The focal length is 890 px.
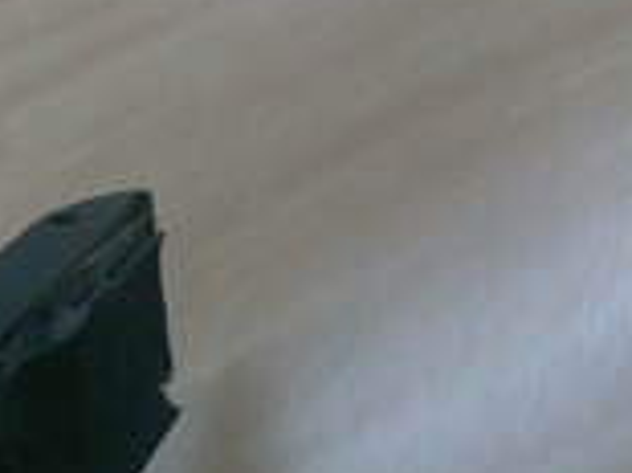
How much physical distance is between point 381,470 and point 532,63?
6.8cm

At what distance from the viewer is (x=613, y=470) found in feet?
0.36

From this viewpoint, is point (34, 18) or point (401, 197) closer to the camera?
point (401, 197)

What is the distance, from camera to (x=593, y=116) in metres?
0.13

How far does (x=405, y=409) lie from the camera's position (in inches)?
4.63

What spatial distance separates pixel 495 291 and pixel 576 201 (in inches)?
0.73

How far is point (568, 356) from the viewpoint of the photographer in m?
0.12

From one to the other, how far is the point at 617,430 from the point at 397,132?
0.06m

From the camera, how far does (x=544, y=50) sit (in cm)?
13.9

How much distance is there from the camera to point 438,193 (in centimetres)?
13.1

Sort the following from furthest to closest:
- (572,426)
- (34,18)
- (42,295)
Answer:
(34,18) → (572,426) → (42,295)

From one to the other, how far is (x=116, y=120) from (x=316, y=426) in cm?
6.0

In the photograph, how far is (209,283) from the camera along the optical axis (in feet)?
0.43

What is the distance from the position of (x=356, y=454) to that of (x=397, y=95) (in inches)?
2.22

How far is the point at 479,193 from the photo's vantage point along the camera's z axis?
0.425ft

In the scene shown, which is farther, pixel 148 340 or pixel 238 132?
pixel 238 132

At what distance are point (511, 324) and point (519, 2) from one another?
2.21 inches

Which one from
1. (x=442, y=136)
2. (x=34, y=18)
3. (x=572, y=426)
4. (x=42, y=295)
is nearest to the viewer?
(x=42, y=295)

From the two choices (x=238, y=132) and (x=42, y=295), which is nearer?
(x=42, y=295)

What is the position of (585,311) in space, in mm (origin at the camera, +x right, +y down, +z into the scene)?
(38, 10, 119)

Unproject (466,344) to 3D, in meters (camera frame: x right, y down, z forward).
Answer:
(0.021, 0.015, 0.120)

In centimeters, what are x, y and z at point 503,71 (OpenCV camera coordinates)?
(3.0, -2.6, 13.8)

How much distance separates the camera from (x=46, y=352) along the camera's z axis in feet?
0.25
